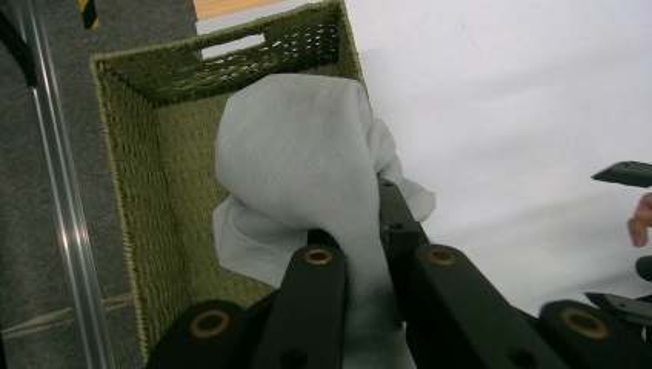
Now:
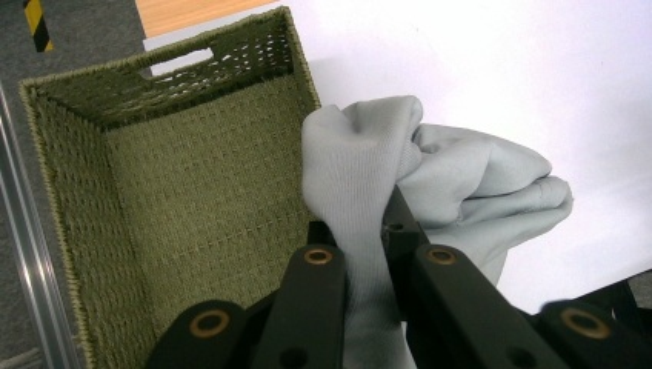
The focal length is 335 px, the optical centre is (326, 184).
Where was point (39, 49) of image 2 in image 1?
[86, 26]
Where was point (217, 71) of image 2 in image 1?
[266, 56]
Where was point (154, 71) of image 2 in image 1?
[207, 52]
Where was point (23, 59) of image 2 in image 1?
[72, 34]
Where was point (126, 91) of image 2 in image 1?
[181, 70]
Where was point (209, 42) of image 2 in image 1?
[264, 28]
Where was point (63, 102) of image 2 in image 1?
[124, 77]
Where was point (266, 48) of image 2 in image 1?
[315, 37]
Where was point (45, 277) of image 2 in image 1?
[80, 242]
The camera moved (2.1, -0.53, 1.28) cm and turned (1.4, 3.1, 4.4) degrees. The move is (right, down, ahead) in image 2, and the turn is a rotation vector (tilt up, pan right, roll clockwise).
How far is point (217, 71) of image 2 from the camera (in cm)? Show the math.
Match in image 1: (266, 56)
Lens distortion: small
Corrected for the turn = (266, 56) rotated by (-1.4, -3.1, -4.4) degrees = (238, 69)
Parallax in x = 238 - 217 = 21 px
Pixels from centre = 238 - 326 = -88 px
Depth = (focal length · move right - pixels from centre · move ahead) / parallax = (335 · 2.1 - (-88) · 1.28) / 21 = (703.5 - (-112.64)) / 21 = 816.14 / 21 = 38.9 cm
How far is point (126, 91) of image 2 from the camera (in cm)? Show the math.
Match in image 1: (181, 70)
Lens distortion: small
Corrected for the turn = (181, 70) rotated by (-1.4, -3.1, -4.4) degrees = (152, 89)
Parallax in x = 152 - 126 = 26 px
Pixels from centre = 152 - 326 = -174 px
Depth = (focal length · move right - pixels from centre · move ahead) / parallax = (335 · 2.1 - (-174) · 1.28) / 26 = (703.5 - (-222.72)) / 26 = 926.22 / 26 = 35.6 cm
